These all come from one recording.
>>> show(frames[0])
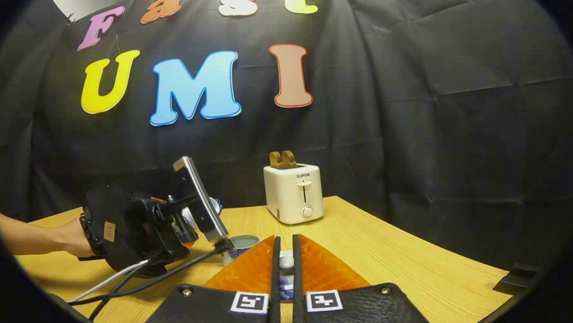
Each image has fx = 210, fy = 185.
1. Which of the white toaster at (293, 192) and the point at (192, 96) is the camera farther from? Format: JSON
{"value": "point at (192, 96)"}
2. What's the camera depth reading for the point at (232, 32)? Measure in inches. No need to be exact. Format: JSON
{"value_in": 28}
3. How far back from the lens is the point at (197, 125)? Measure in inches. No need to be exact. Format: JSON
{"value_in": 27}
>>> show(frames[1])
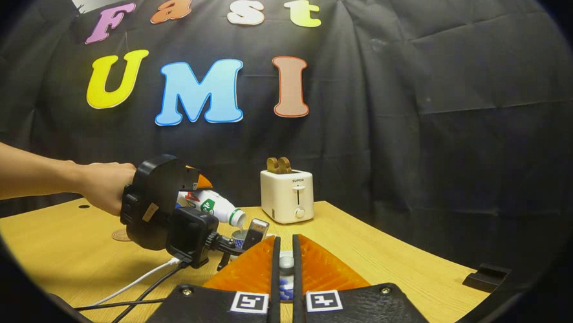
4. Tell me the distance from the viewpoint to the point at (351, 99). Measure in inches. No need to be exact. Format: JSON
{"value_in": 32}
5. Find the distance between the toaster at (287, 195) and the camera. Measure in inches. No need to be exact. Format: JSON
{"value_in": 22}
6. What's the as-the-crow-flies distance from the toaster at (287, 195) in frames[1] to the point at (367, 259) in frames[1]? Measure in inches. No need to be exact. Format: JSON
{"value_in": 12}
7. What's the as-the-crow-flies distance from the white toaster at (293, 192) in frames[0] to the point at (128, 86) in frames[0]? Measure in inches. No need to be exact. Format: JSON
{"value_in": 31}
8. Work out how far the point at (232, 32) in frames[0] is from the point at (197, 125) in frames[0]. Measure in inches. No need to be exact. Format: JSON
{"value_in": 20}
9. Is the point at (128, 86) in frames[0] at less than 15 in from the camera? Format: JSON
{"value": false}
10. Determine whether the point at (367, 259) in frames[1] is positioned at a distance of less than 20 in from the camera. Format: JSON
{"value": true}
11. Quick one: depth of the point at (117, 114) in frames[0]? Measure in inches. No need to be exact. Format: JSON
{"value_in": 23}
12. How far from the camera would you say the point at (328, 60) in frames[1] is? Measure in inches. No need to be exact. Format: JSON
{"value_in": 34}
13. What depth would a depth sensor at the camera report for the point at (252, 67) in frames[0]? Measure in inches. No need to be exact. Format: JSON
{"value_in": 29}
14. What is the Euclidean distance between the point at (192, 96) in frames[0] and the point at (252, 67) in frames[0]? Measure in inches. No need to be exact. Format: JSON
{"value_in": 10}
